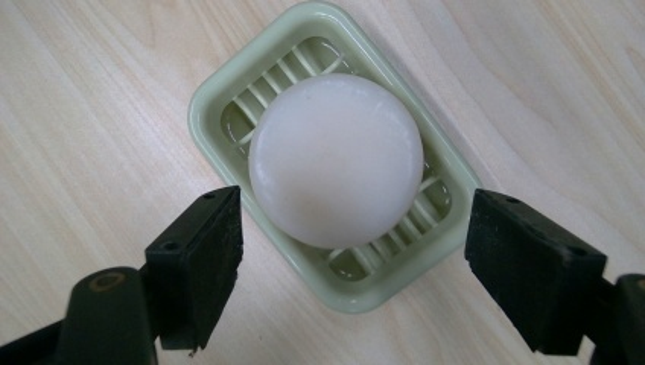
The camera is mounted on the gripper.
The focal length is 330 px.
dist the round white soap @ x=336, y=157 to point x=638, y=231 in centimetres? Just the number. 15.9
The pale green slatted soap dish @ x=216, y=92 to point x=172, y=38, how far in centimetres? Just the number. 6.0
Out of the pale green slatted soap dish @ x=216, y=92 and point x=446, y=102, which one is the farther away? point x=446, y=102
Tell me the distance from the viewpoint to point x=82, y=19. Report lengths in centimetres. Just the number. 17.4
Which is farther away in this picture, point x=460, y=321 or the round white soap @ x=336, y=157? point x=460, y=321
